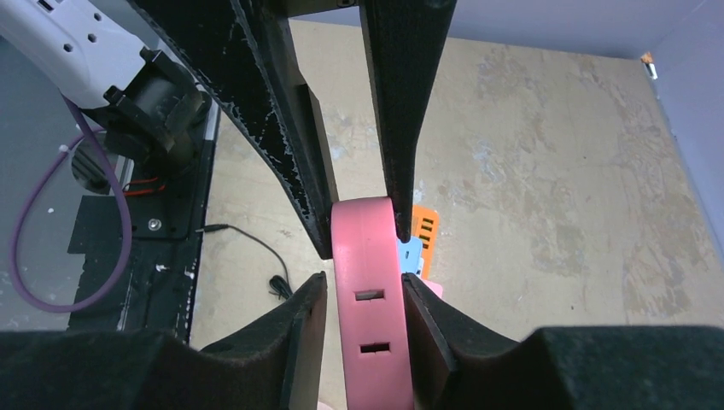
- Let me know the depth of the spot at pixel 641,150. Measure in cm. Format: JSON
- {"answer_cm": 58.2}
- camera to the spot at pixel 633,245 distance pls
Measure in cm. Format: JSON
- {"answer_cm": 51.3}
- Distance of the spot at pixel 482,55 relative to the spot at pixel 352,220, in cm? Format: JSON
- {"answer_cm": 59.5}
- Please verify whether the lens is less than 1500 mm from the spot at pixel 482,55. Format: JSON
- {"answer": true}
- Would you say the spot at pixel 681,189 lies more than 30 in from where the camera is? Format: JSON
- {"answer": false}
